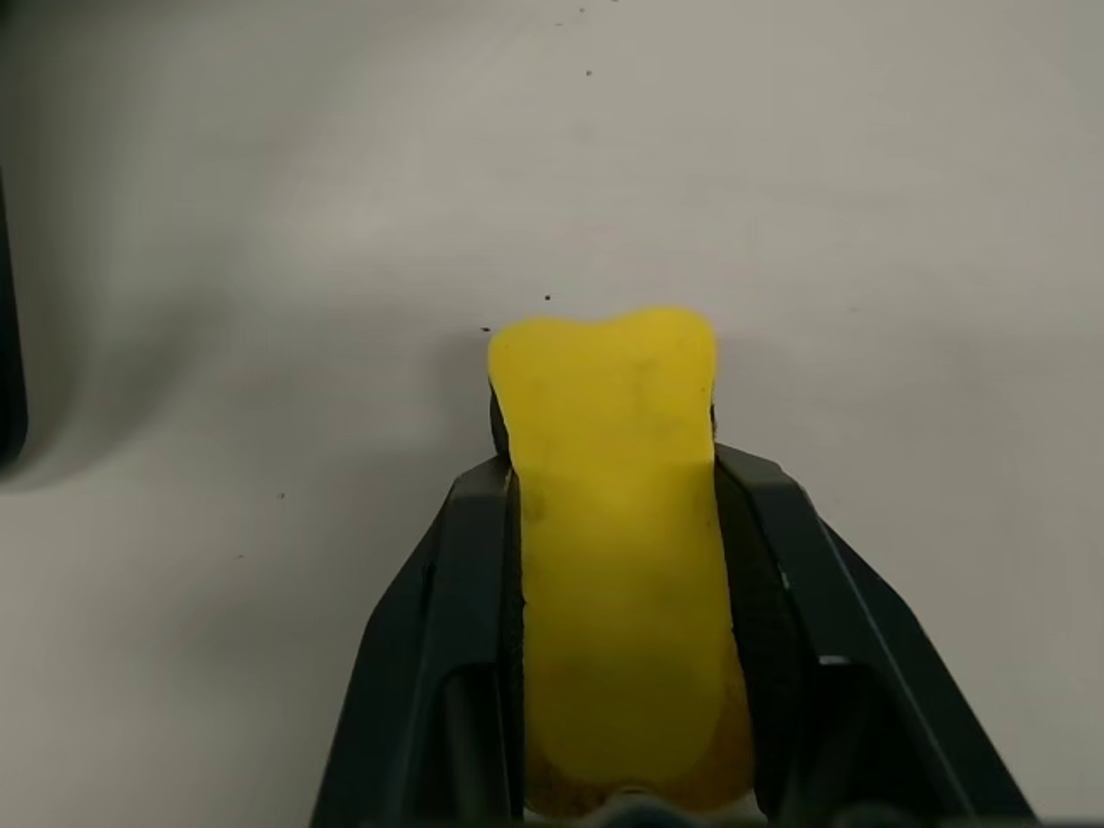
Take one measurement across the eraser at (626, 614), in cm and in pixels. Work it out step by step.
True size ≈ 6.2 cm
Edges: (600, 321), (642, 790)
Size in pixels = √((642 − 600)² + (790 − 321)²) = 471 px
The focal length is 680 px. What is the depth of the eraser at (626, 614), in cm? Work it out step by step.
Depth = focal length × true size / size in pixels = 680 × 6.2 / 471 = 9.0 cm
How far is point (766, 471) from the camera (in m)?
0.09
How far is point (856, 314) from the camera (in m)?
0.13
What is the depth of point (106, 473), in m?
0.10
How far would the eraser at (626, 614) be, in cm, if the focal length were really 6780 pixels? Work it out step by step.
Depth = focal length × true size / size in pixels = 6780 × 6.2 / 471 = 89.2 cm
